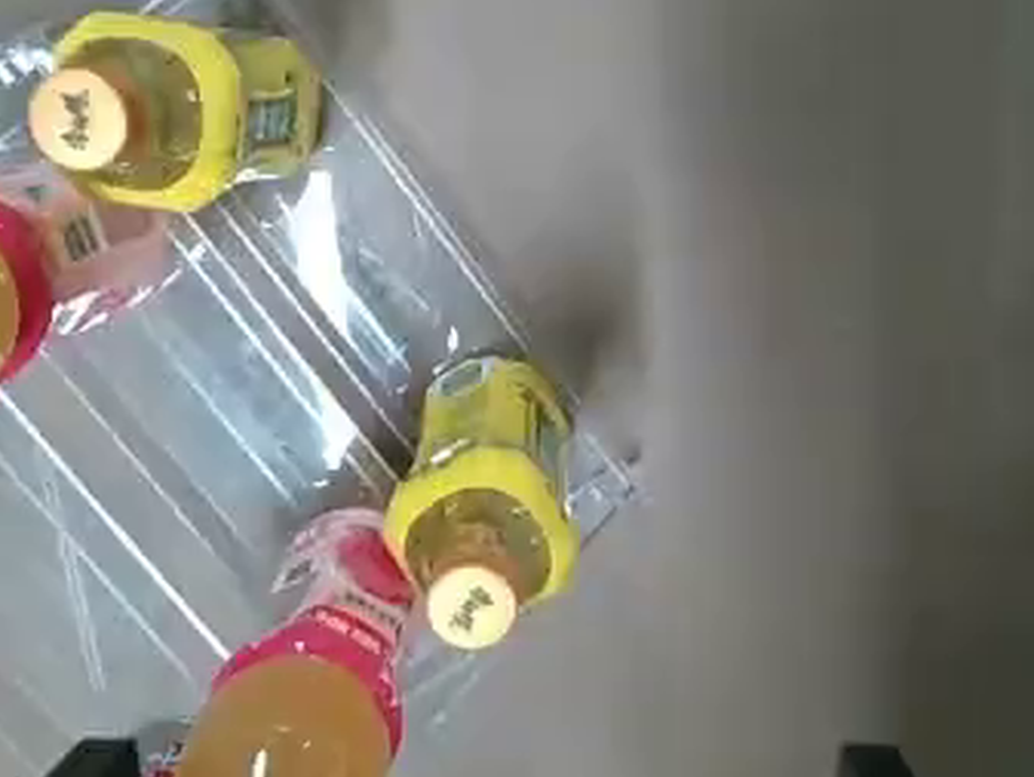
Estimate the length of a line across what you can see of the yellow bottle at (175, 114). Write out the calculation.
Physical size ~ 5.9 cm
Opposite edges: (160, 206), (190, 24)
Size in pixels = sqrt((190 - 160)**2 + (206 - 24)**2) = 184 px
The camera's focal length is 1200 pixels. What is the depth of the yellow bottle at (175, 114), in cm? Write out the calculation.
Depth = focal length * physical size / size in pixels = 1200 * 5.9 / 184 = 38.5 cm
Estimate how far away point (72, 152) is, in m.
0.34
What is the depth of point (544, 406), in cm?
53.9
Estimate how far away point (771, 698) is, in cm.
62.5
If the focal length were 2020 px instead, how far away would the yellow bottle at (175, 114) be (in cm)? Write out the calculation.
Depth = focal length * physical size / size in pixels = 2020 * 5.9 / 184 = 64.8 cm
